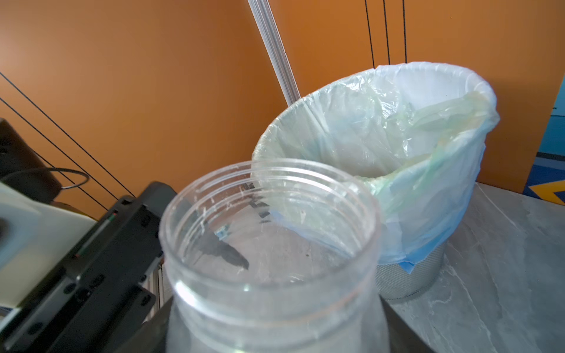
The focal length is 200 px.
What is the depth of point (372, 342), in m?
0.08
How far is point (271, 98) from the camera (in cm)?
74.7
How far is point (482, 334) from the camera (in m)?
0.27
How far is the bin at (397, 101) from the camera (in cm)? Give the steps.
True size ≈ 25.8 cm
Edges: (333, 82), (462, 218)
Size in the image = √((462 − 333)² + (218 − 82)²) = 187 px
Distance = focal length × true size / size in the image = 200 × 25.8 / 187 = 27.6 cm
